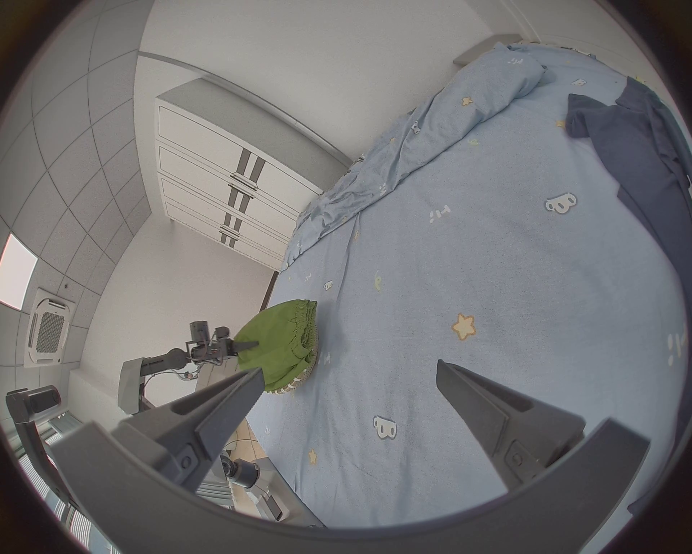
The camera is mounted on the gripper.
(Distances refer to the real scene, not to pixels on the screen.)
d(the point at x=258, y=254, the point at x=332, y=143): 61.8 in
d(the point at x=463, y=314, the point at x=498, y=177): 10.5 in
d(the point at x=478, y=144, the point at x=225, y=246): 106.7 in
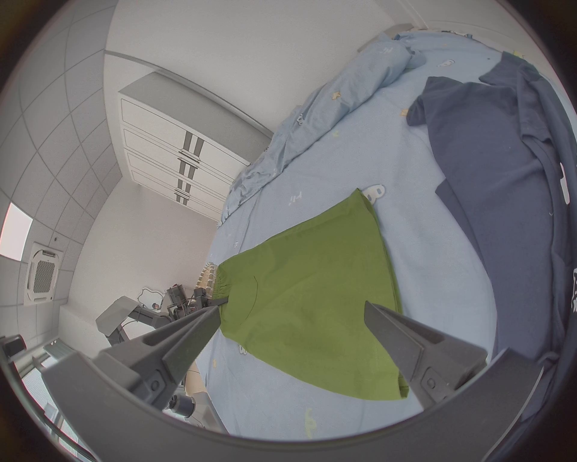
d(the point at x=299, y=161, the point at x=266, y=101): 48.9 in
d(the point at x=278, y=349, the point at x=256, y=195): 26.9 in
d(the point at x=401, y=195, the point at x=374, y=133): 7.2 in
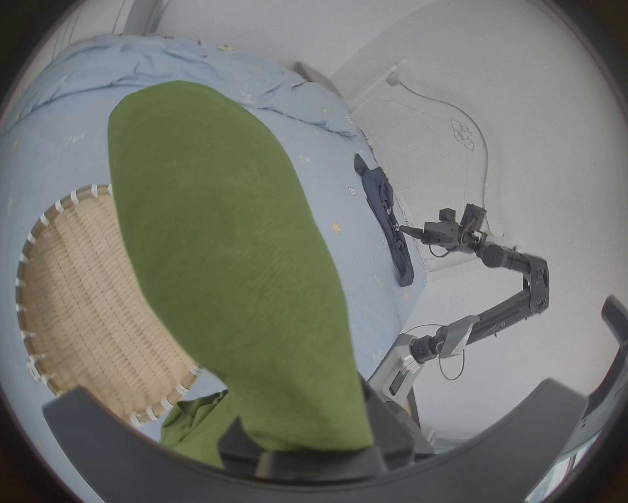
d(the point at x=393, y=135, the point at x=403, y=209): 20.0 in
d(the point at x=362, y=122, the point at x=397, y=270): 43.4 in
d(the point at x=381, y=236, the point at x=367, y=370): 19.5 in
